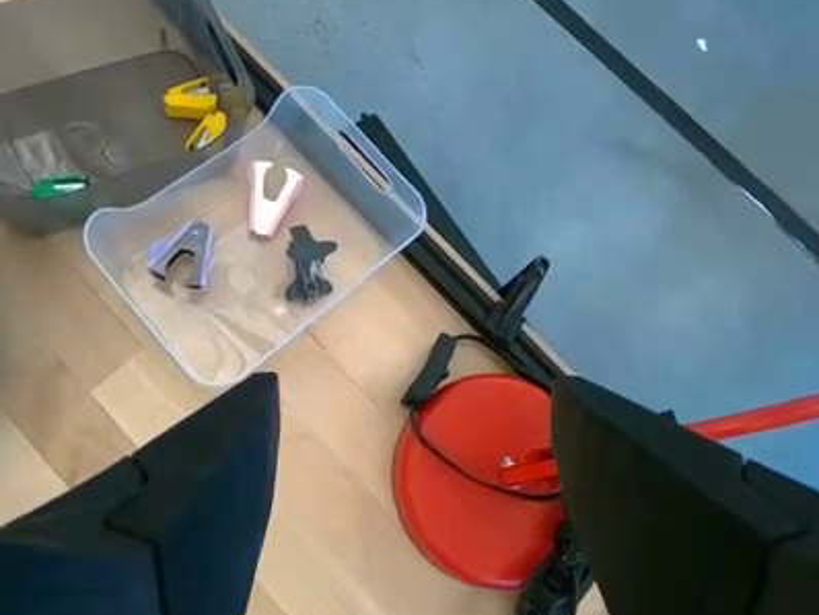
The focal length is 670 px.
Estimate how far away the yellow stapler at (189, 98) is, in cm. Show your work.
Actual size: about 4.1 cm
Opposite edges: (163, 98), (217, 98)
Size in the image = 217 - 163 = 54 px
Distance = focal length * actual size / size in the image = 670 * 4.1 / 54 = 50.9 cm
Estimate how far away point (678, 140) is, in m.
1.78
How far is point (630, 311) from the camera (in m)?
1.57
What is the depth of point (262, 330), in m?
0.49
